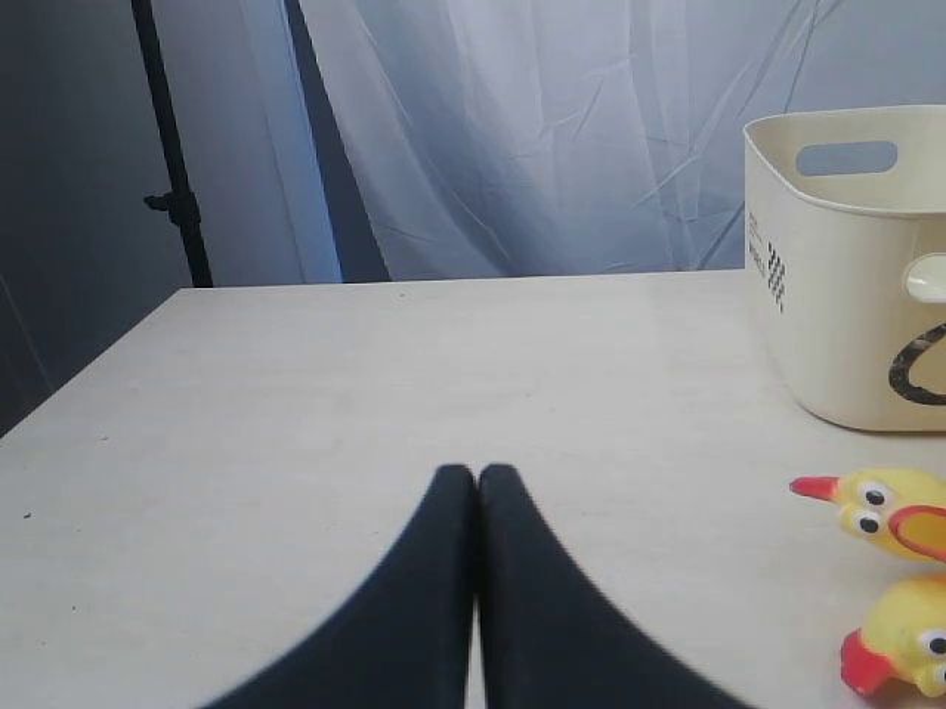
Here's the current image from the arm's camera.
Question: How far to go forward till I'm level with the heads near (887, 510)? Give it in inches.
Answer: 5.5

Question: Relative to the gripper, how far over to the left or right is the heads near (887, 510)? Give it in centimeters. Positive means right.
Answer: 16.0

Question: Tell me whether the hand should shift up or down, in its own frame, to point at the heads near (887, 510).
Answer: down

